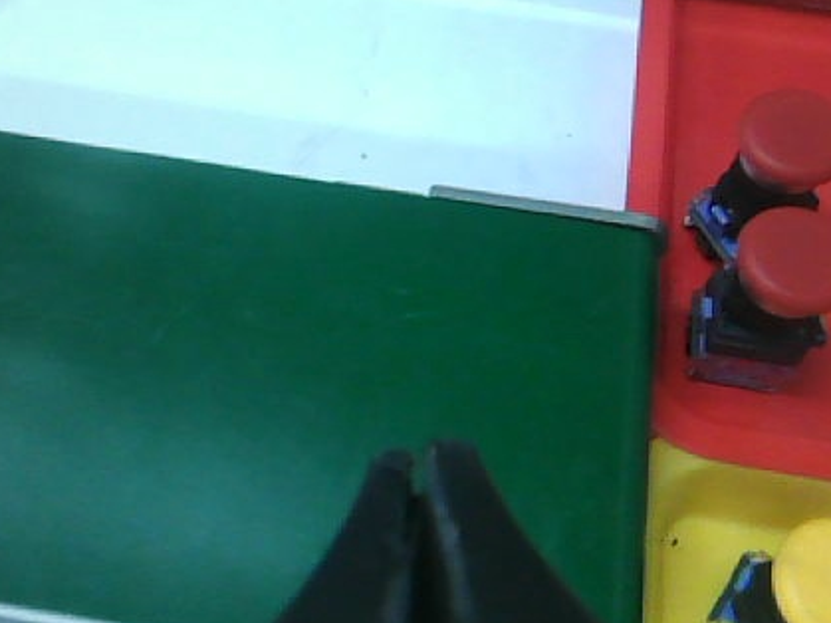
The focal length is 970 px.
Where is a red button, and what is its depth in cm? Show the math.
Position in the image: (800, 264)
Endpoints: (798, 209), (798, 316)
Size in the image = 316 − 209 = 107 px
Actual size ≈ 3.6 cm
Distance from the camera = focal length × actual size ÷ size in the image = 970 × 3.6 ÷ 107 = 32.6 cm
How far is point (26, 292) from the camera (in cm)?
30.3
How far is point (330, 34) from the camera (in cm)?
44.4
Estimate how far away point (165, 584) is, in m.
0.263
